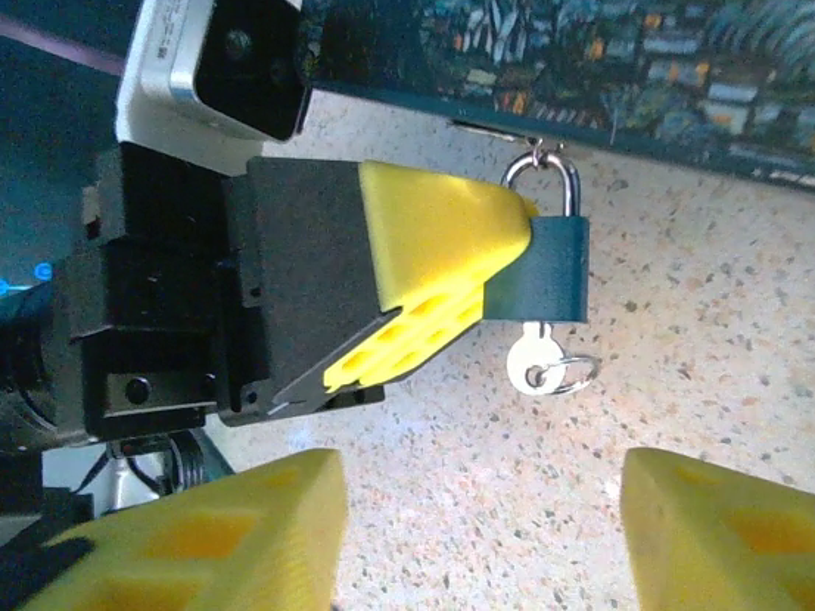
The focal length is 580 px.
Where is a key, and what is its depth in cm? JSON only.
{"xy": [531, 359], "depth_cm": 13.9}
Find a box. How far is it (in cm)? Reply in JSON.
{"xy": [663, 24], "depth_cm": 8.3}
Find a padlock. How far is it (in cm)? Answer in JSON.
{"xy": [548, 274], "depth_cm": 13.1}
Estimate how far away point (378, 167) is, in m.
0.128
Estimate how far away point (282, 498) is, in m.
0.074
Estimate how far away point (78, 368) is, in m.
0.124
